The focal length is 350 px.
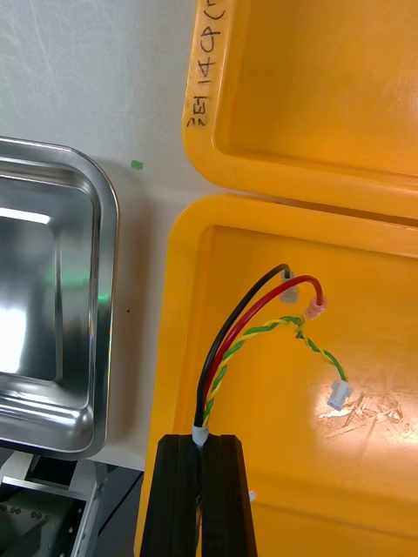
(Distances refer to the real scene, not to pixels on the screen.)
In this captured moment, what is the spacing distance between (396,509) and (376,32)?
0.377 m

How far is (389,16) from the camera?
19.0cm

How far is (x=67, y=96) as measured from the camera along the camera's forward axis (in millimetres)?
225

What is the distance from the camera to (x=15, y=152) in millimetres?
211

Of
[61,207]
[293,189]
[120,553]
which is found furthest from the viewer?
[120,553]

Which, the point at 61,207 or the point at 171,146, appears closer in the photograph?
the point at 171,146

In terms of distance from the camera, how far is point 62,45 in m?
0.215

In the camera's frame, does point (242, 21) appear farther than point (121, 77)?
No

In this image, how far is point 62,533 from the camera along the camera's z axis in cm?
56.9

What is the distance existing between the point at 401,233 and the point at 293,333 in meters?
0.119

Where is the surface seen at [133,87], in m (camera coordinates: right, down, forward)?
(-0.044, -0.123, 0.219)

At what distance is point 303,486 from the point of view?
31.3cm

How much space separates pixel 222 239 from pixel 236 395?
0.439ft

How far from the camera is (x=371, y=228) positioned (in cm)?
16.8

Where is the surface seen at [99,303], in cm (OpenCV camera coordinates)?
(-7.2, 1.8, 24.4)

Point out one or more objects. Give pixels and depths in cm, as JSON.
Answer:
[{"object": "handwritten marking", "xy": [198, 78], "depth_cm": 15.3}]

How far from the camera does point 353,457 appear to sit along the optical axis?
0.973 feet

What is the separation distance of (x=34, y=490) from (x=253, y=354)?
57.6 centimetres
